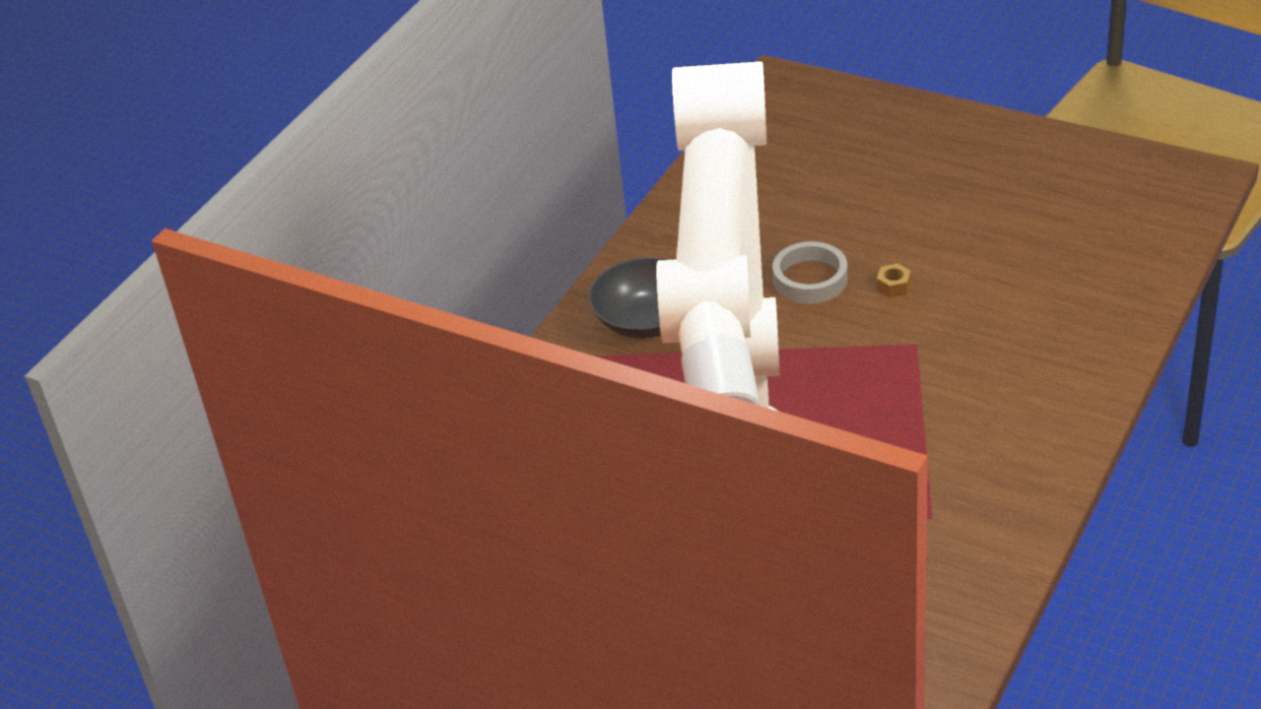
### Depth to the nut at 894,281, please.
254 cm.

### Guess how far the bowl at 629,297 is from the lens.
258 cm.

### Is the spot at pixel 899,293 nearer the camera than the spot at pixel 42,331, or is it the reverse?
The spot at pixel 899,293.

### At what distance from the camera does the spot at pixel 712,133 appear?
210 cm.

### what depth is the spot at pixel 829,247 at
260 cm.

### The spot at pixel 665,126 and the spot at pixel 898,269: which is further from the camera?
The spot at pixel 665,126.

